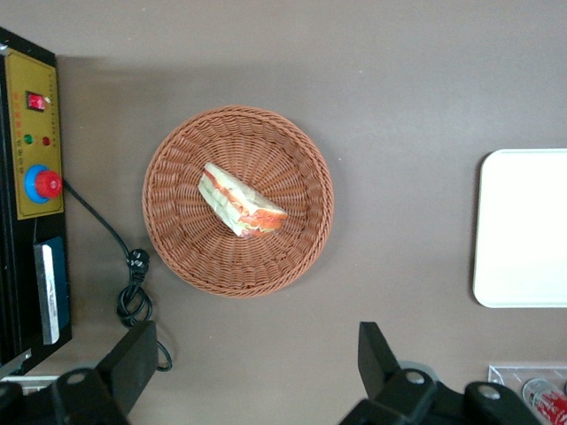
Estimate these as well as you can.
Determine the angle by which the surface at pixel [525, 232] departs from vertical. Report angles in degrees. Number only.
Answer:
90
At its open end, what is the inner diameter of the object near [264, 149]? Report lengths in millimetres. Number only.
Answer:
273
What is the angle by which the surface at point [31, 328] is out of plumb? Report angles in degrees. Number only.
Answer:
1
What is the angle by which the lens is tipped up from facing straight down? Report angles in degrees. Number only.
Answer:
7
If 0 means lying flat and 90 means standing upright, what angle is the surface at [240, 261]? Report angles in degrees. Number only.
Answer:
7
